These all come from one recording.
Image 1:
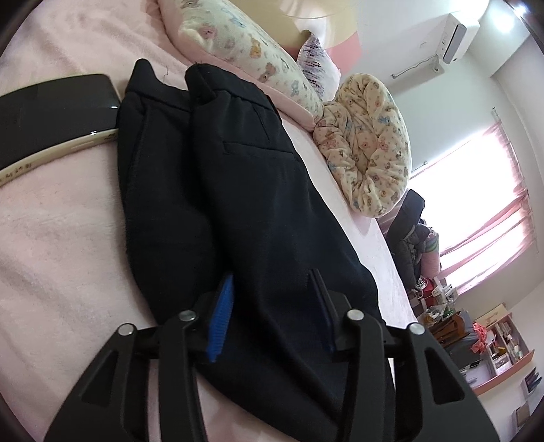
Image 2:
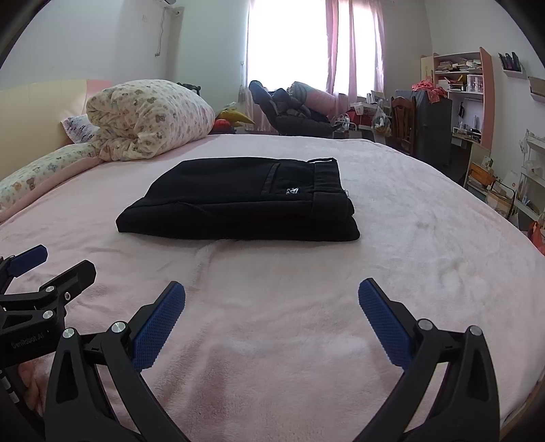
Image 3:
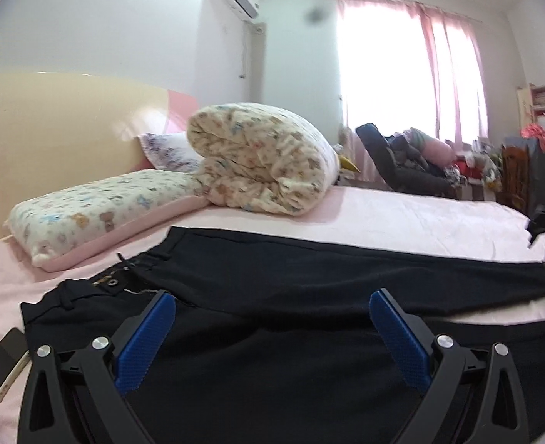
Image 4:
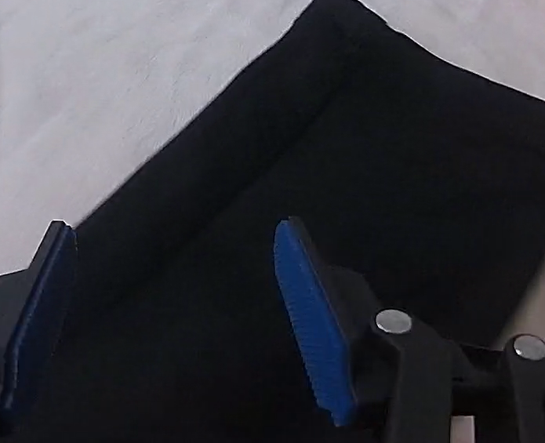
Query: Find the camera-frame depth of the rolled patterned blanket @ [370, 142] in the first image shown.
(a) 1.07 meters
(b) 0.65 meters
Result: (b) 0.65 meters
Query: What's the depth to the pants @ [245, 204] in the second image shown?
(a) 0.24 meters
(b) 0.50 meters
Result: (a) 0.24 meters
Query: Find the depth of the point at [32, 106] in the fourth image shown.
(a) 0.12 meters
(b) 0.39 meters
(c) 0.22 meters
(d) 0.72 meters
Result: (c) 0.22 meters
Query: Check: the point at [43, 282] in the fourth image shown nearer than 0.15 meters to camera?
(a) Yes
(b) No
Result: (a) Yes
